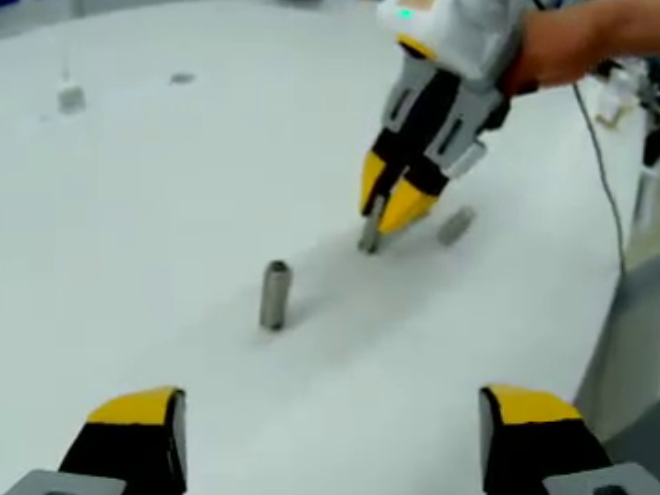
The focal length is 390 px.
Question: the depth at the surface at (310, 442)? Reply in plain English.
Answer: The surface at (310, 442) has a depth from the camera of 0.203 m.

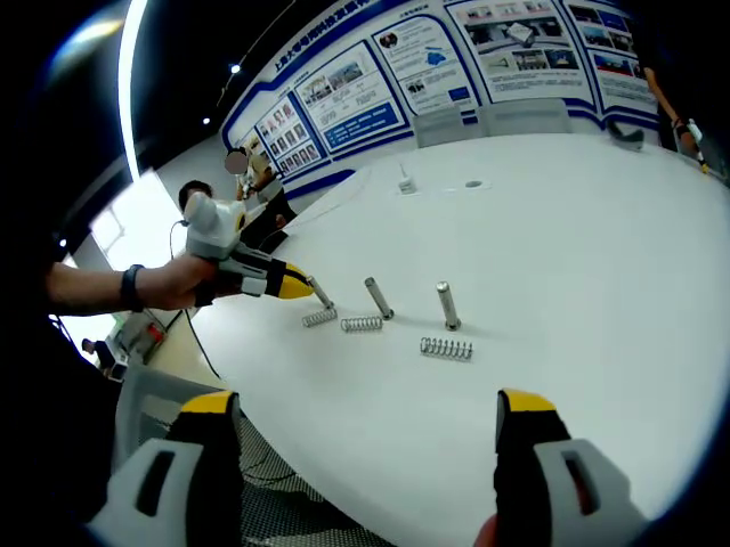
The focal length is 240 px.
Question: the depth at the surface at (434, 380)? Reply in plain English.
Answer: The surface at (434, 380) has a depth from the camera of 0.202 m.

